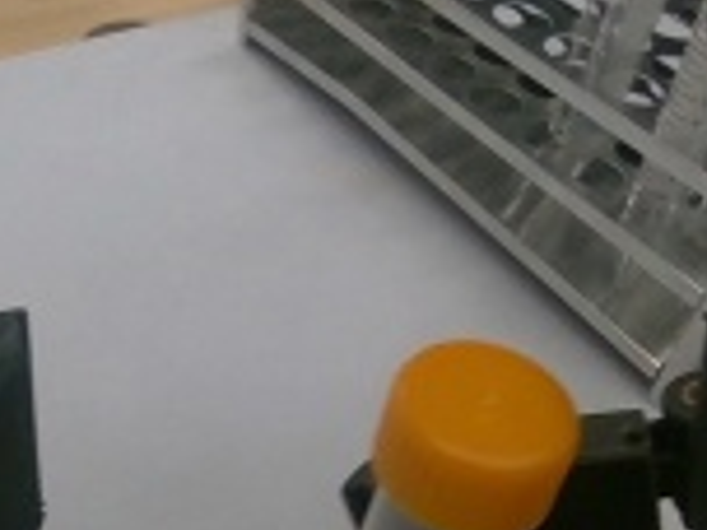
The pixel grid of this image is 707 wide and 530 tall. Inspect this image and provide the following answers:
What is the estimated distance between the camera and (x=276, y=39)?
1.401 ft

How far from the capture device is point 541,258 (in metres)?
0.34

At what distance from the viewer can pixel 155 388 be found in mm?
283

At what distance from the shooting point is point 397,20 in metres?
0.39

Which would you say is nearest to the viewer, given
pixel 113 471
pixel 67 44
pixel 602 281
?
pixel 113 471

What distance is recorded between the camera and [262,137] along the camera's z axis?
0.39m

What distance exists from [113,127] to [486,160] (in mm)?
138

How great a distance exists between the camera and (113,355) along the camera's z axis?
0.955 feet

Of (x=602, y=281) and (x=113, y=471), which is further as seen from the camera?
(x=602, y=281)

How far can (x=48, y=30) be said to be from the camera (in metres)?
0.47

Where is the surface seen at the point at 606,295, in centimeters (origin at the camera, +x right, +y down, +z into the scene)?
(7.8, 1.0, 32.6)

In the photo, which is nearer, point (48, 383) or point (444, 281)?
point (48, 383)

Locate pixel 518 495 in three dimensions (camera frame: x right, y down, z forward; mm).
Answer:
(17, 24, 104)

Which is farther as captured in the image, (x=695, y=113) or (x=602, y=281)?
(x=602, y=281)

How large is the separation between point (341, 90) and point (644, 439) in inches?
11.46

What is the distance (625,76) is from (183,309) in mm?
154

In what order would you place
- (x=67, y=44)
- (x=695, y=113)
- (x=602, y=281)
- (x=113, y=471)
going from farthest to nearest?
1. (x=67, y=44)
2. (x=602, y=281)
3. (x=695, y=113)
4. (x=113, y=471)

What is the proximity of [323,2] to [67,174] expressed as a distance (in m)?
0.12

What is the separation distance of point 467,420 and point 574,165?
241 millimetres

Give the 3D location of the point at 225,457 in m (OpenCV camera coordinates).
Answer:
(-0.035, 0.053, 0.270)

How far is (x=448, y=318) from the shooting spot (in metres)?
0.33

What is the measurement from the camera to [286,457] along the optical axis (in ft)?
0.90

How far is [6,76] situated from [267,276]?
0.15m
